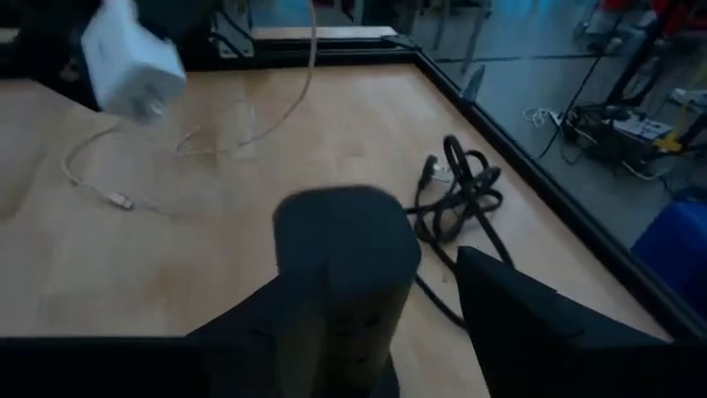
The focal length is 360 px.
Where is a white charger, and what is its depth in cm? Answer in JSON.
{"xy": [136, 70], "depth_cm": 16.0}
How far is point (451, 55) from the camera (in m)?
3.116
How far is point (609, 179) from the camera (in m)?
2.043
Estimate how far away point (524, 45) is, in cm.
354.7
